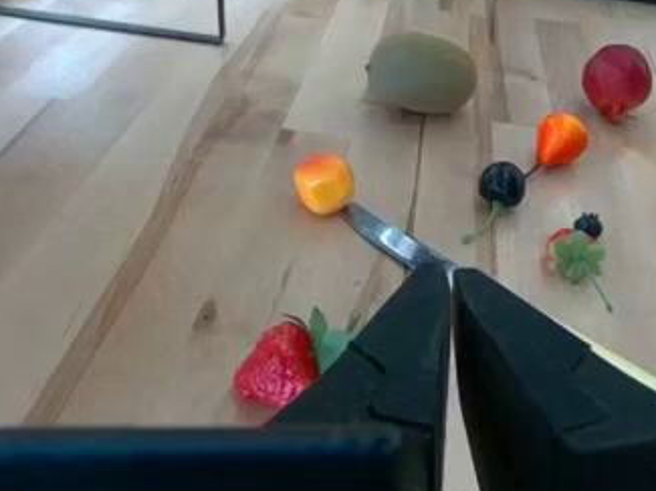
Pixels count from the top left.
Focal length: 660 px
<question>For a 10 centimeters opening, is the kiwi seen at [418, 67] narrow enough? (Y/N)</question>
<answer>Y</answer>
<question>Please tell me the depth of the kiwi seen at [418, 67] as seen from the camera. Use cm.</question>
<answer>Roughly 41.4 centimeters.</answer>
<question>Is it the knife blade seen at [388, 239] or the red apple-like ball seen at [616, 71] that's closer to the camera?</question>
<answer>The knife blade.</answer>
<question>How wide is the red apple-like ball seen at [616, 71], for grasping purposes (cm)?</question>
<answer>4.4 centimeters wide.</answer>
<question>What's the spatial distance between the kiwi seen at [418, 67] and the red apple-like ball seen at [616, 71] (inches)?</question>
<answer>Looks like 5.4 inches.</answer>
